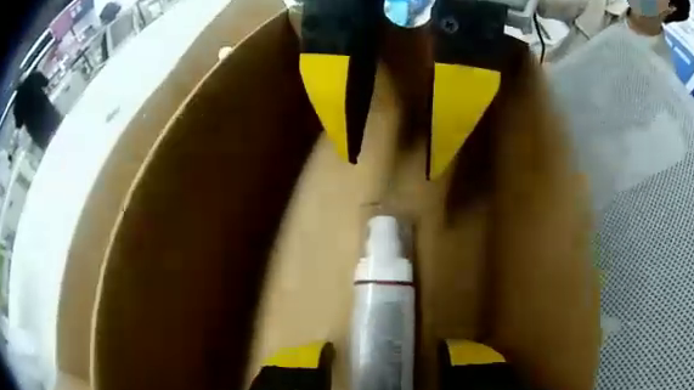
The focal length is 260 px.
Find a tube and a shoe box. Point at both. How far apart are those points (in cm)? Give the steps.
Tube: pixel (383, 339), depth ≈ 9.7 cm
Shoe box: pixel (195, 255), depth ≈ 9.3 cm
Offset in the image plane ≈ 9.2 cm
Depth offset = 9.7 − 9.3 = 0.4 cm
Distance = √(offset in the image plane² + depth offset²) = √(9.2² + 0.4²) = 9.2 cm
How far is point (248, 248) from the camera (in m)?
0.136
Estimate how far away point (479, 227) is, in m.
0.153
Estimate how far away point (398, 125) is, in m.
0.181
